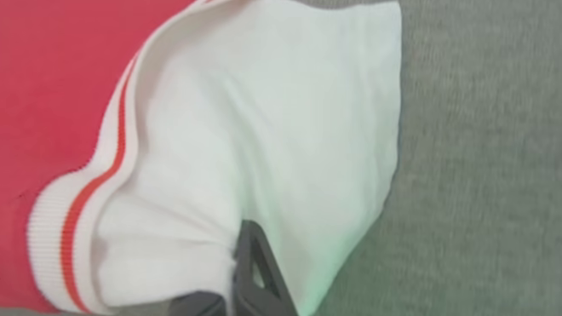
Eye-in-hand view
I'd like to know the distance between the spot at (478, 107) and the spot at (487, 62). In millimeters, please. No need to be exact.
21 millimeters

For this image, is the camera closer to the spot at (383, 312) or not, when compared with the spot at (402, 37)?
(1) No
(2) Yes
2

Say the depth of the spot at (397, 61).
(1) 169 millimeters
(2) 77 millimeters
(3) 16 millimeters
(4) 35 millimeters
1

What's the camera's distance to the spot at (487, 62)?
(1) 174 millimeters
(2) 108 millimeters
1

